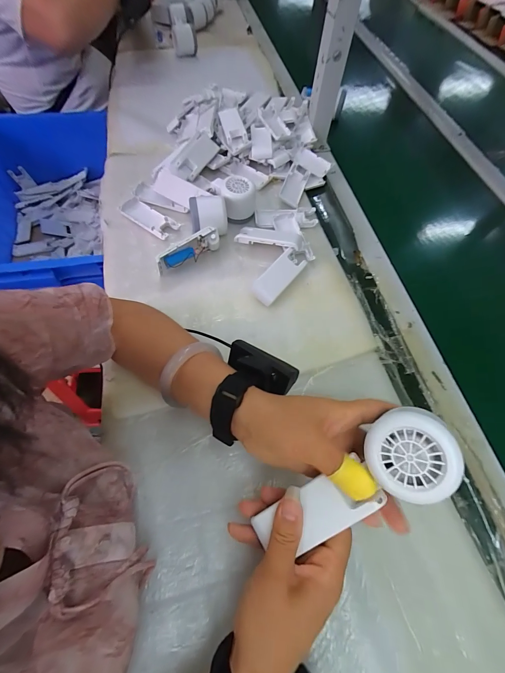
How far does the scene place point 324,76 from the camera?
562 millimetres

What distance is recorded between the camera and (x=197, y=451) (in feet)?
1.090

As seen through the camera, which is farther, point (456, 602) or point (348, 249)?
point (348, 249)

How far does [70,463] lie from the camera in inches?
9.94

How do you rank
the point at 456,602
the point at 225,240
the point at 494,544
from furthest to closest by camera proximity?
the point at 225,240
the point at 494,544
the point at 456,602

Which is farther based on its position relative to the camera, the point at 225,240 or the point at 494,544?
the point at 225,240

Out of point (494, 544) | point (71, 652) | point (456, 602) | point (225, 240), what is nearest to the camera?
point (71, 652)

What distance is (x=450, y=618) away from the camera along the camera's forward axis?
0.266m

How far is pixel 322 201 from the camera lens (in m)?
0.541

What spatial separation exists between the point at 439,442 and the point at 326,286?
280mm

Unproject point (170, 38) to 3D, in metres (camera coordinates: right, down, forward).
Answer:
(-0.224, -0.813, 0.799)

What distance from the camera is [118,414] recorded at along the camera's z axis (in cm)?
34.3

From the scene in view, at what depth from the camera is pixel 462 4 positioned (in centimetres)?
106.2

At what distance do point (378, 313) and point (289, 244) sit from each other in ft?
0.558

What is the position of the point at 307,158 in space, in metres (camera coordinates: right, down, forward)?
(0.106, -0.343, 0.566)

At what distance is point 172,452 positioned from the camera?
32.8 centimetres

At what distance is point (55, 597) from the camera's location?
20.3 centimetres

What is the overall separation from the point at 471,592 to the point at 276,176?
2.071ft

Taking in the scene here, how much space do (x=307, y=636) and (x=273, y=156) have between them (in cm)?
64.5

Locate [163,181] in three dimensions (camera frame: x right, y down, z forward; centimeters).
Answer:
(-15.4, -26.9, 50.9)

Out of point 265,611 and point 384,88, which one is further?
point 384,88

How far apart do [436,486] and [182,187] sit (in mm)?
524

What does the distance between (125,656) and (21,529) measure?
0.118 m
